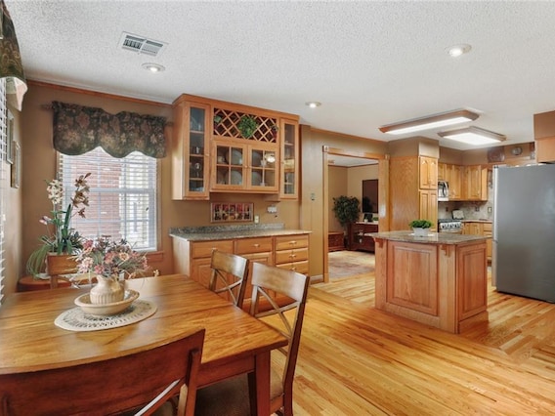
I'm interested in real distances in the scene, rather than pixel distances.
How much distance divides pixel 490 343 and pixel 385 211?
11.6 ft

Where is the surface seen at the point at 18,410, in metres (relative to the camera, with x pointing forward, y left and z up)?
(0.71, 0.53, -0.42)

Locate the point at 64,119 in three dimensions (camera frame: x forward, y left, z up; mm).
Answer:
(3406, 2112, 880)

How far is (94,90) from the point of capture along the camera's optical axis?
11.8 feet

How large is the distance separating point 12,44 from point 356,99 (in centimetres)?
314

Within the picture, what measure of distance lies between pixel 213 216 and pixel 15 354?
320cm

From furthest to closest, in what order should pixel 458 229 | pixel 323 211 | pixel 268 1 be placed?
pixel 458 229, pixel 323 211, pixel 268 1

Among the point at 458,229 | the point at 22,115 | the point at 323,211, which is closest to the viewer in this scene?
the point at 22,115

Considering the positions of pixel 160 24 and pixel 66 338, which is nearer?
pixel 66 338

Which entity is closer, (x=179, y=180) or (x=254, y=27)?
(x=254, y=27)

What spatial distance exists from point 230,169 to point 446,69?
2.51 meters

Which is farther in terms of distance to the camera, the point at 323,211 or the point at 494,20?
the point at 323,211

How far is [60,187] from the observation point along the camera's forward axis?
10.1ft

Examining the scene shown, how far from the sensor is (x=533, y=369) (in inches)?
98.2

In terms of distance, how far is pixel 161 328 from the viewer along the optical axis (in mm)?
1384

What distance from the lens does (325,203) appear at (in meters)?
5.36

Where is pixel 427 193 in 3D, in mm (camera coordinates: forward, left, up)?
(6030, -2744, 258)

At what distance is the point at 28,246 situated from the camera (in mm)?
3303

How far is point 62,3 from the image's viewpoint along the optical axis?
207 cm

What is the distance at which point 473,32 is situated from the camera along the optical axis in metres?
2.30

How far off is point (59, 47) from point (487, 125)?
539 cm

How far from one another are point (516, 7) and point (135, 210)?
12.5 feet

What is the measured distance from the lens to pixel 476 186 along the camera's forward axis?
7.06 meters
